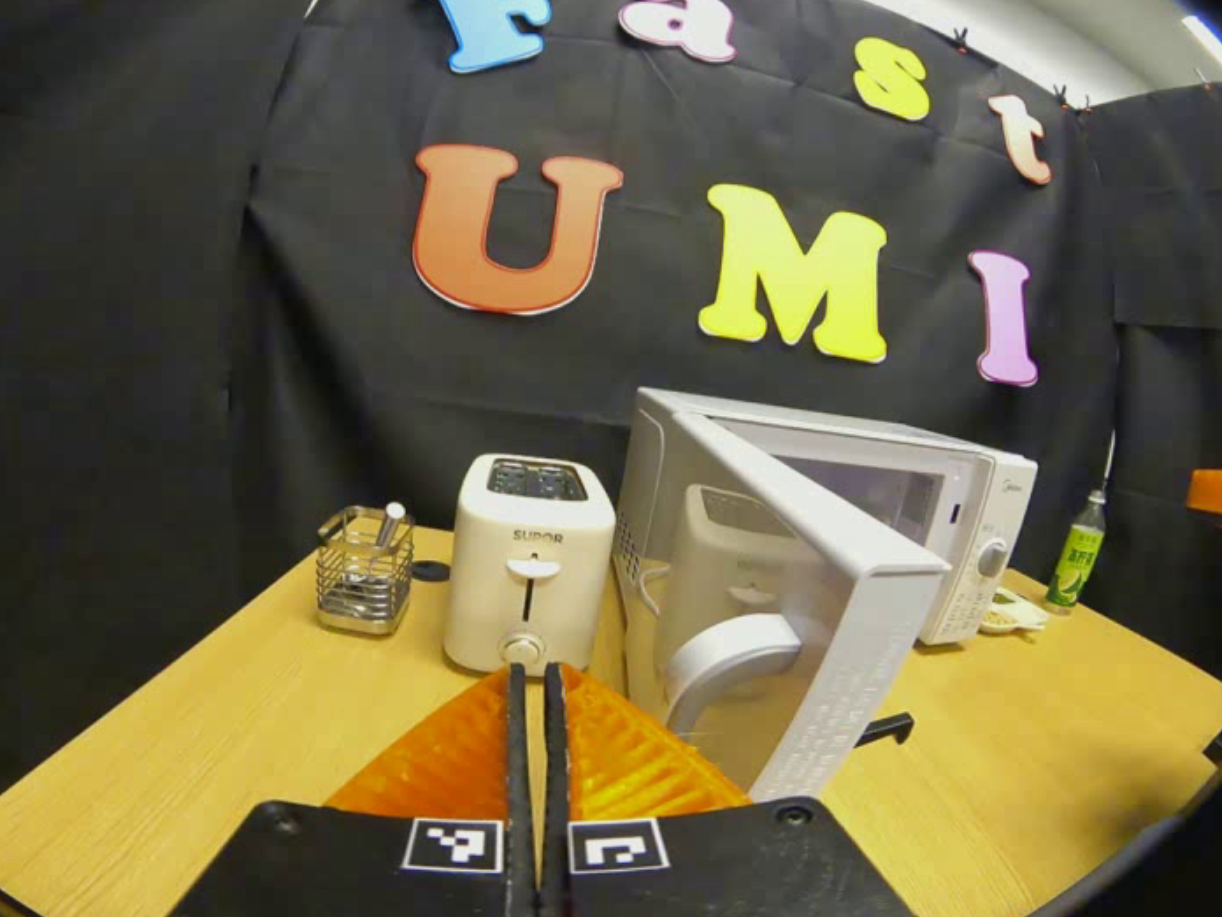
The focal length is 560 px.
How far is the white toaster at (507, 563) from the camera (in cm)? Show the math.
Real size ≈ 10.9 cm
Edges: (453, 558), (605, 573)
Apparent size = √((605 − 453)² + (573 − 558)²) = 153 px
Depth = focal length × real size / apparent size = 560 × 10.9 / 153 = 39.9 cm
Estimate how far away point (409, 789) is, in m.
0.08
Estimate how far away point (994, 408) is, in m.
0.79
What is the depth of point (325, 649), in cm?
37.8
